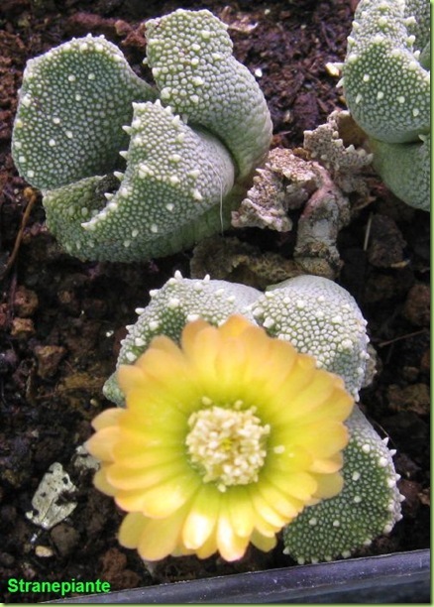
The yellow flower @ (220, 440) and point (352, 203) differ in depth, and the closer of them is the yellow flower @ (220, 440).
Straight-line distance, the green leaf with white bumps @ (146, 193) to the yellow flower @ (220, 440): 3 centimetres.
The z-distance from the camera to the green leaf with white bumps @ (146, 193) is 13 centimetres.
